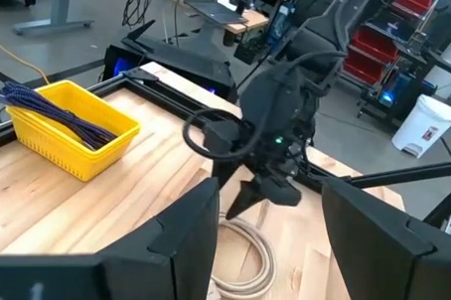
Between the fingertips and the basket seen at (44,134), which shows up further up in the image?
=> The basket seen at (44,134).
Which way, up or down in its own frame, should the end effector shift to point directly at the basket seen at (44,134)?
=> Down.
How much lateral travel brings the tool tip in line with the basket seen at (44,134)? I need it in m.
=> Left by 0.287m.
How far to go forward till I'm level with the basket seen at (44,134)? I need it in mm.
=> 319mm.
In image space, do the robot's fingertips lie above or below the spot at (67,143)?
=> Below.
